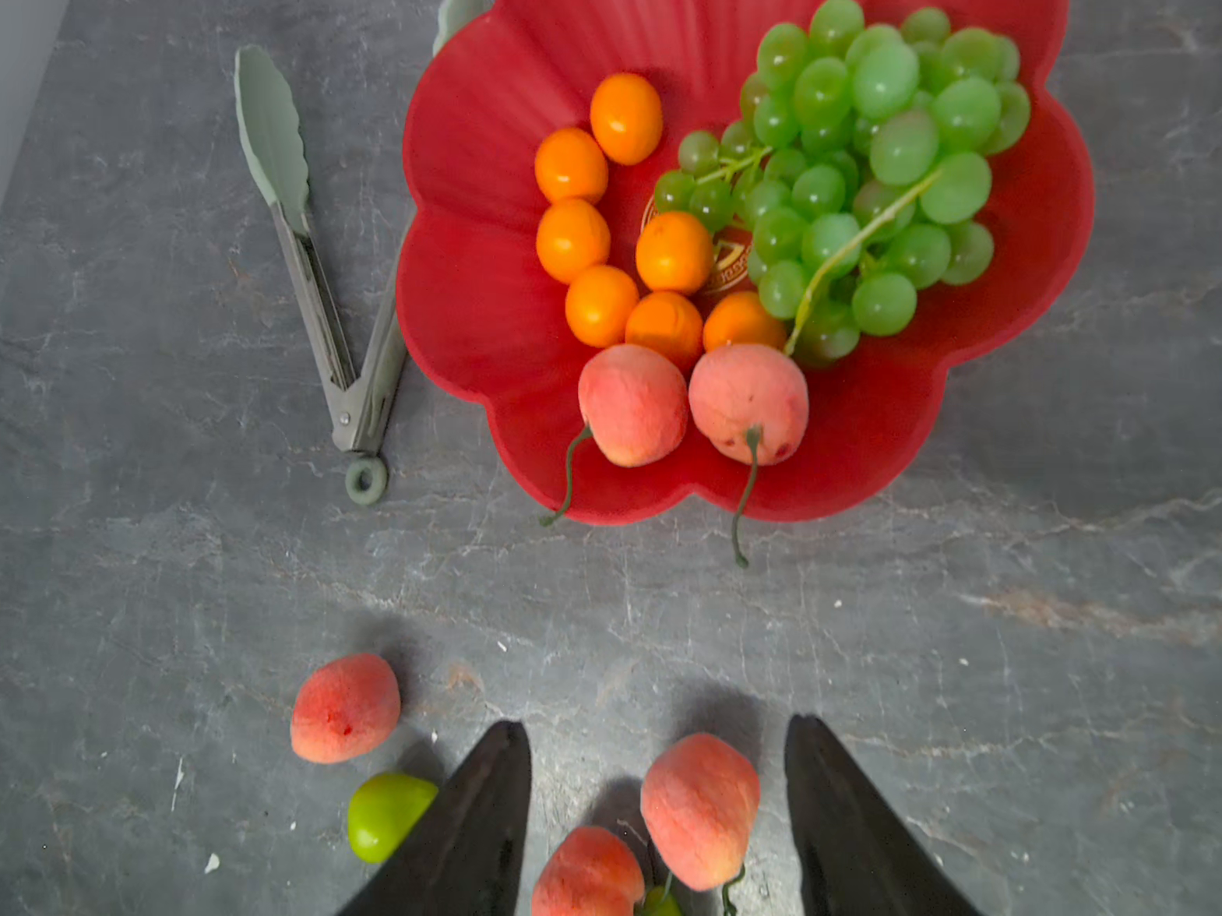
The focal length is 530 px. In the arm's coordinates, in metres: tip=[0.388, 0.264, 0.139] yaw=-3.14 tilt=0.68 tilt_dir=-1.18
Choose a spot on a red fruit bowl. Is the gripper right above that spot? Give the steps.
Red fruit bowl: at (512, 80)
Going straight down, the gripper lands at: (740, 624)
Error right in the image ≈ -0.091 m
Error up in the image ≈ 0.224 m
Image right, in the arm's axes = (cos(yaw), sin(yaw)) = (cos(-3.14), sin(-3.14)) = (-1.000, -0.002)
Image up, in the arm's axes = (-sin(yaw), cos(yaw)) = (0.002, -1.000)
Move = error right · image right + error up · image up = -0.091 · (-1.000, -0.002) + 0.224 · (0.002, -1.000) = (0.091, -0.224) m
Target = tip + move = (0.388, 0.264) + (0.091, -0.224) = (0.479, 0.040) m
Length of the move = √(0.091² + (-0.224)²) = 0.242 m
Lined up (within 0.02 m)? 0.242 ≥ 0.02, so no
